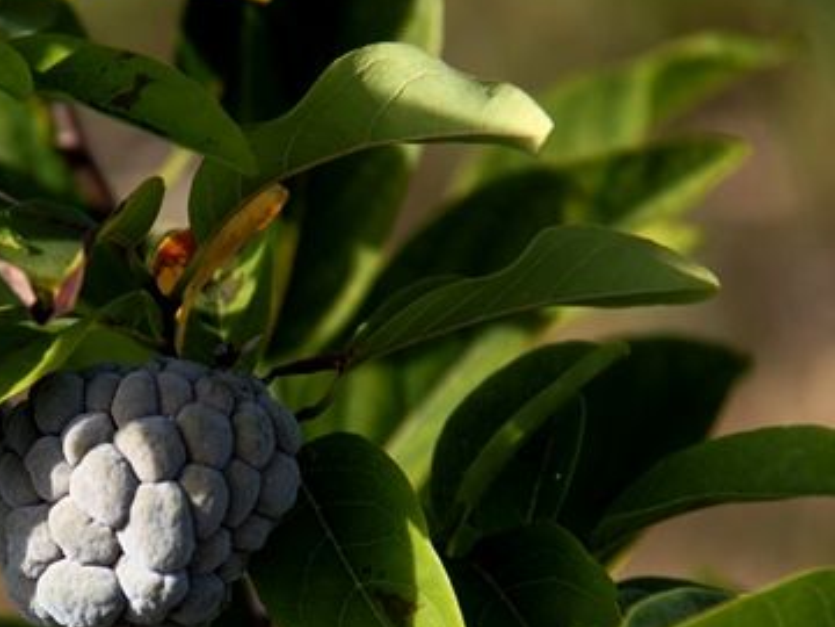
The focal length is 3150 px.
(1) How far does the camera sit from the sunlit leaf at (541, 286)? Use centimeters. Format: JSON
Solution: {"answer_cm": 66.5}
